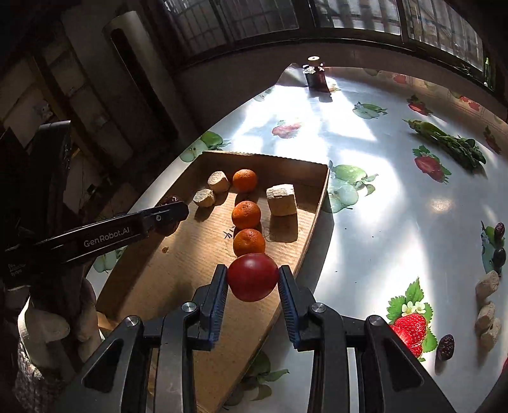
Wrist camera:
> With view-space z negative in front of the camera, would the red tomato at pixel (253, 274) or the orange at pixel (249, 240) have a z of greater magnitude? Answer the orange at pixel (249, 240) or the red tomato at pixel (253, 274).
the orange
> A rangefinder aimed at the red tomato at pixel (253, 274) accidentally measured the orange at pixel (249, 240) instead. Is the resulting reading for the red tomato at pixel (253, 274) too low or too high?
too high
